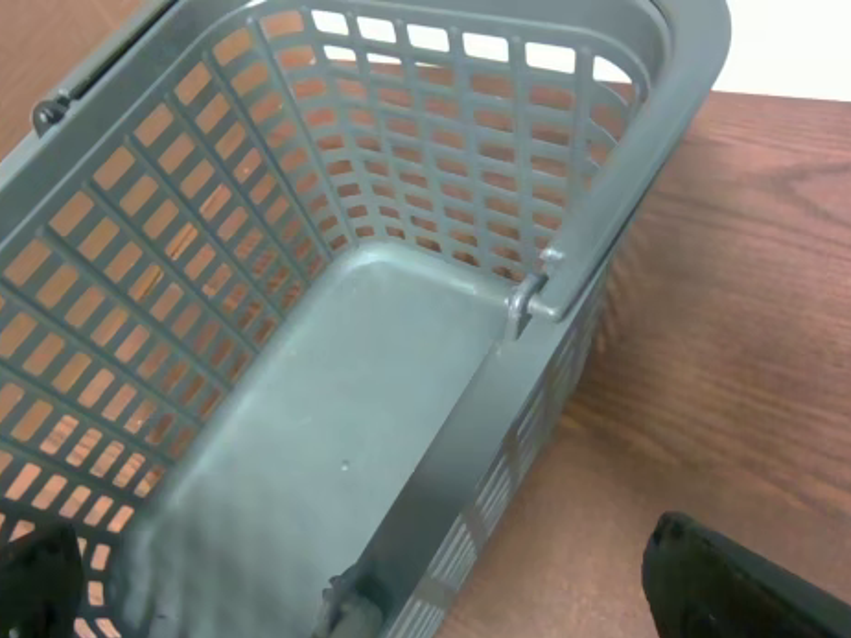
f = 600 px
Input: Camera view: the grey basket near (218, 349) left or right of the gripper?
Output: left
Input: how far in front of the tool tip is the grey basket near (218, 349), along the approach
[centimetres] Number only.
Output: 34.5
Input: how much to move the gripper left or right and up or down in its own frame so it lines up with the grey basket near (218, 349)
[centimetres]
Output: 11.2 left; 14.6 down
